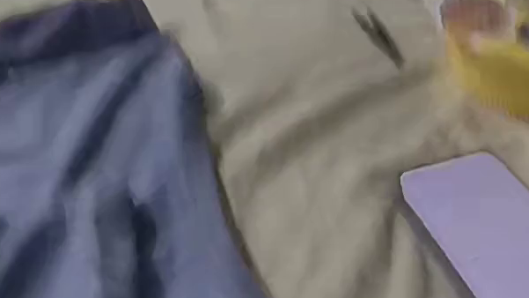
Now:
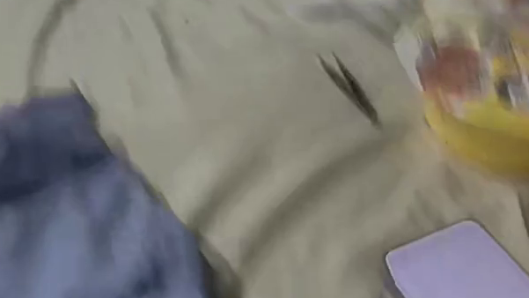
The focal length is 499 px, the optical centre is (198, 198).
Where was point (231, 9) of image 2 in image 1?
out of view
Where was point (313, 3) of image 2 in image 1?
out of view
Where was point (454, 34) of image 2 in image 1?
out of view
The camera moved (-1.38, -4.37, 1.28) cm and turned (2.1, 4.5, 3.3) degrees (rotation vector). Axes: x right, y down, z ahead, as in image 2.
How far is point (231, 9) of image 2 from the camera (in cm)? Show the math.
In image 1: out of view, so can't triangulate
Depth ≈ 61.2 cm
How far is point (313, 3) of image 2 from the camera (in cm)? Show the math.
In image 1: out of view, so can't triangulate
Depth ≈ 58.1 cm
